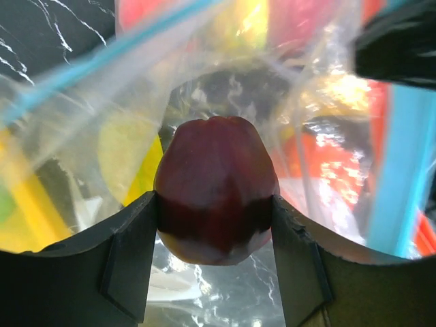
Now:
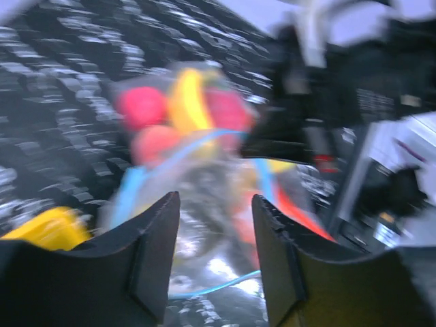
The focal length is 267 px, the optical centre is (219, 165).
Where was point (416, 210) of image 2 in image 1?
out of view
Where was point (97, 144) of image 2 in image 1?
out of view
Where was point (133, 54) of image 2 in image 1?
out of view
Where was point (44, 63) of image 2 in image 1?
out of view
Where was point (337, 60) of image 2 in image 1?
out of view
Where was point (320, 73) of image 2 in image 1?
out of view
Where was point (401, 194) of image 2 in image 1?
out of view
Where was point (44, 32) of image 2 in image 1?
out of view
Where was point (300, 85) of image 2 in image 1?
out of view
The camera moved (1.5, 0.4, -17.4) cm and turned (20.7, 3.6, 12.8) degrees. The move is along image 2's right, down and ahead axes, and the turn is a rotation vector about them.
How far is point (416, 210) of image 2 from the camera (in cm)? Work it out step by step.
Match in image 1: out of view, so can't triangulate
Estimated depth ≈ 43.4 cm
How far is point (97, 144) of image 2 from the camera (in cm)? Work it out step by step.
Match in image 1: out of view, so can't triangulate
Estimated depth ≈ 45.4 cm
